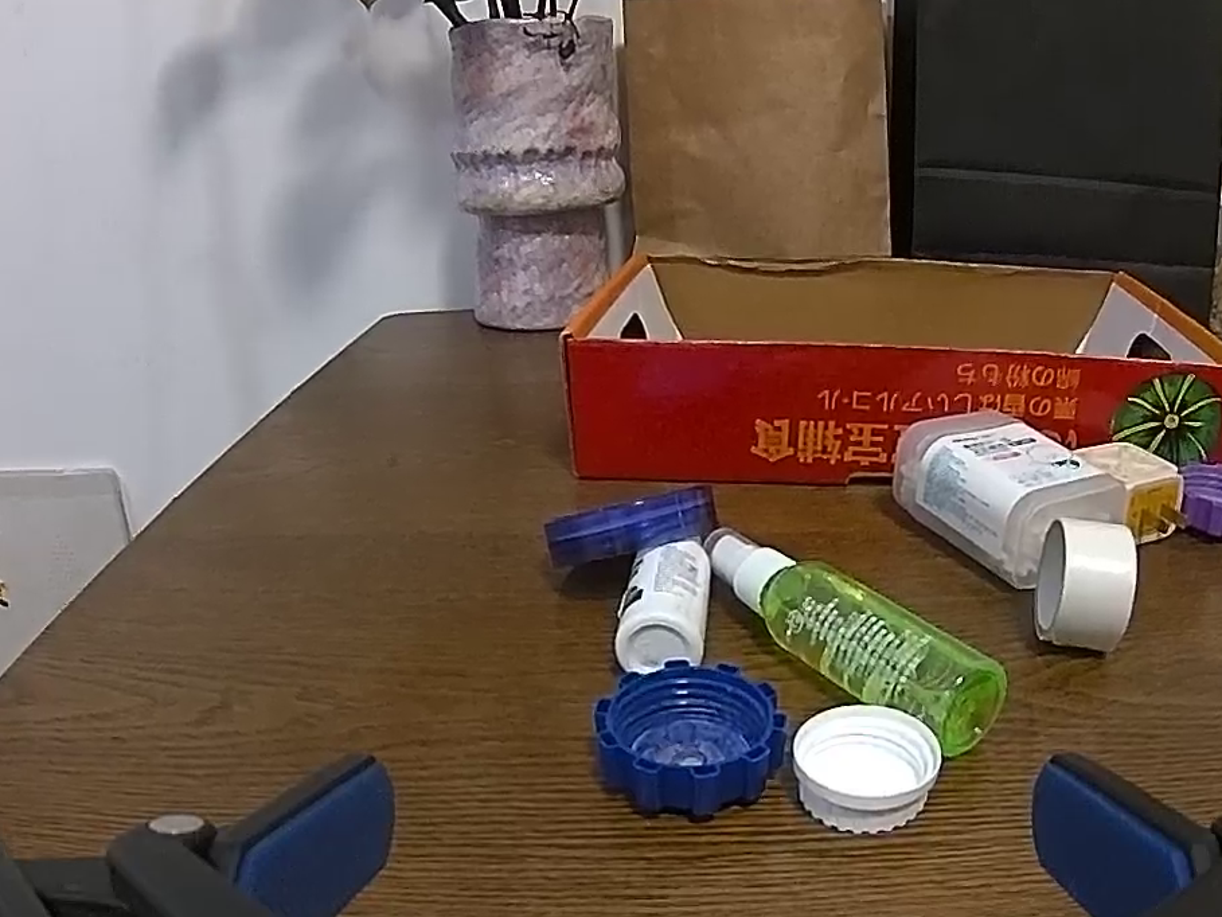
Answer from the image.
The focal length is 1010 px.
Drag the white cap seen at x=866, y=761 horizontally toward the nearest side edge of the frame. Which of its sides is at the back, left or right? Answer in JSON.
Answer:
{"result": "left"}
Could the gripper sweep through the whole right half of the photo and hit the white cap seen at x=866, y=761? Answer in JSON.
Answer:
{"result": "yes"}
